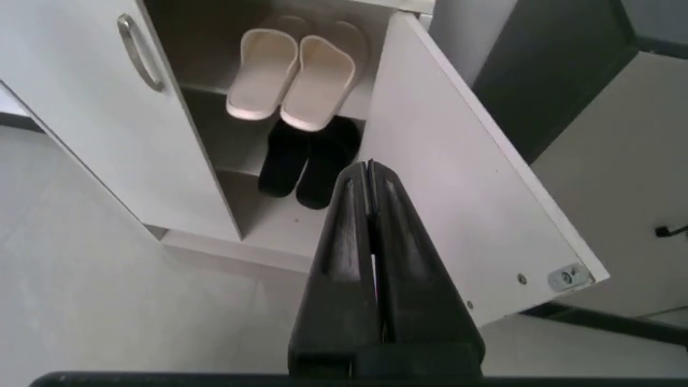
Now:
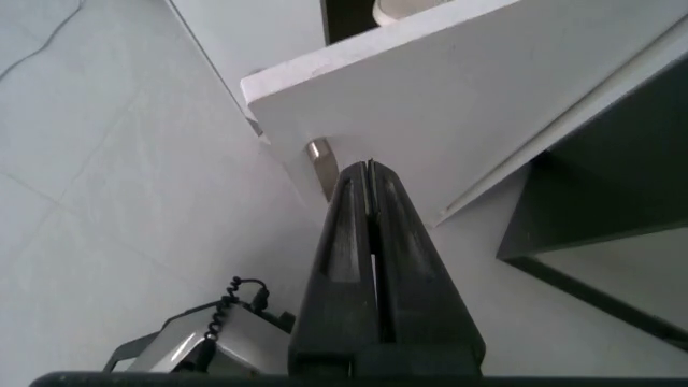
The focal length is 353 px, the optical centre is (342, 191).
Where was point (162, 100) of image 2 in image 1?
[48, 226]
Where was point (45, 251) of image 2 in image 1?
out of view
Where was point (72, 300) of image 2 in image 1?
out of view
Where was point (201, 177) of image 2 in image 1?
[100, 295]
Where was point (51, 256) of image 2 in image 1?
out of view
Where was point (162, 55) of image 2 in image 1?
[46, 183]
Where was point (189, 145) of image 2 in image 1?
[84, 265]
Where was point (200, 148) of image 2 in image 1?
[96, 266]
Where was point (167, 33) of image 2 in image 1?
[50, 162]
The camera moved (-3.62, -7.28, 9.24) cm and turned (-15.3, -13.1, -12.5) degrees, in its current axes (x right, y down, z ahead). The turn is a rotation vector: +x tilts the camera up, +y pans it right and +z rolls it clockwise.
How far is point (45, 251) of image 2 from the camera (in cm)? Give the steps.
Same point in image 1: out of view, so can't triangulate
Estimated depth ≈ 101.9 cm
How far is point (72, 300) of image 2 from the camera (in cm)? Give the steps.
Same point in image 1: out of view, so can't triangulate
Estimated depth ≈ 97.9 cm
